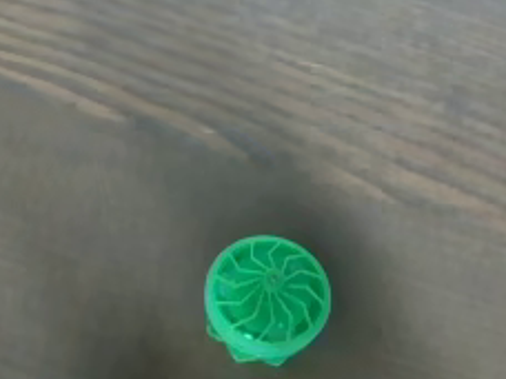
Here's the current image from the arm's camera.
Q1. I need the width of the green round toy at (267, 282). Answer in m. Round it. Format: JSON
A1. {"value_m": 0.05}

